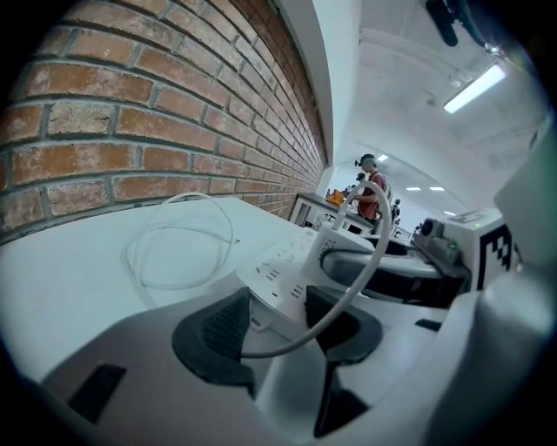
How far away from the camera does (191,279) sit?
125 millimetres

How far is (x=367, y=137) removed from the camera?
2.156m

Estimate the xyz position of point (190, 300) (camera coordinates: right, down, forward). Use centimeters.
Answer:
(-8.7, 7.5, 10.4)

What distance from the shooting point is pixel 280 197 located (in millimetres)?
934

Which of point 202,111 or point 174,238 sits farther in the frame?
point 202,111

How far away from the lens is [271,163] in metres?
0.614

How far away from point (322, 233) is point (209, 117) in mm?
365

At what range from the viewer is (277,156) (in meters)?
0.638

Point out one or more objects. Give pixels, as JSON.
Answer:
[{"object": "white power strip", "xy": [281, 268]}]

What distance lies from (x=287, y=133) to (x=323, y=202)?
33.80 inches

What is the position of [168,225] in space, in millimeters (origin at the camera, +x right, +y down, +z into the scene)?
(-194, 3, 191)

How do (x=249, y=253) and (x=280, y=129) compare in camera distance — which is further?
(x=280, y=129)

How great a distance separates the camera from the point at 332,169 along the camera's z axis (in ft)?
8.220

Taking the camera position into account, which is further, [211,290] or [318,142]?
[318,142]

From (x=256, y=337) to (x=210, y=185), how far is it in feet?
1.252

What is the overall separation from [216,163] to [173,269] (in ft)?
1.035

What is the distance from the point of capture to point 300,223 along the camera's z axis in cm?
243.3

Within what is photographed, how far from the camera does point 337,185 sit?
12.284ft
